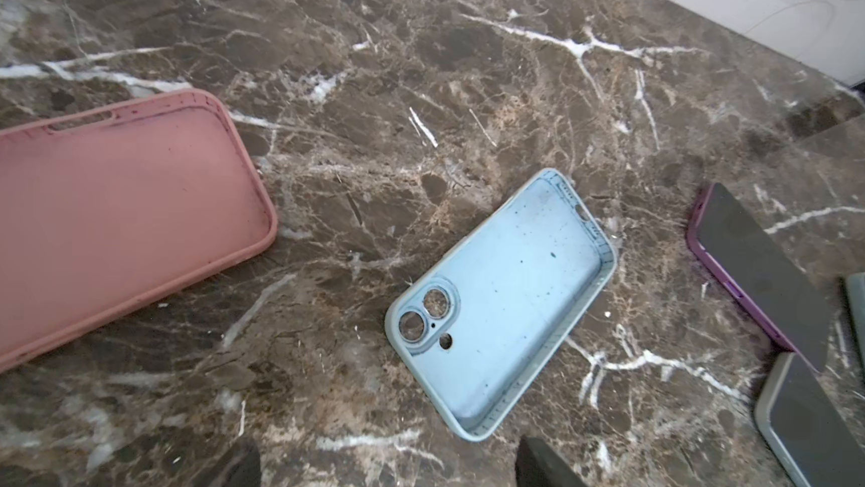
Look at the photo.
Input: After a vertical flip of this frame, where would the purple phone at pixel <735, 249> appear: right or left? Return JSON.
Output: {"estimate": "right"}
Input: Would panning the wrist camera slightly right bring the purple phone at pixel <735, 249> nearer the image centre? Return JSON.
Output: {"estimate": "yes"}
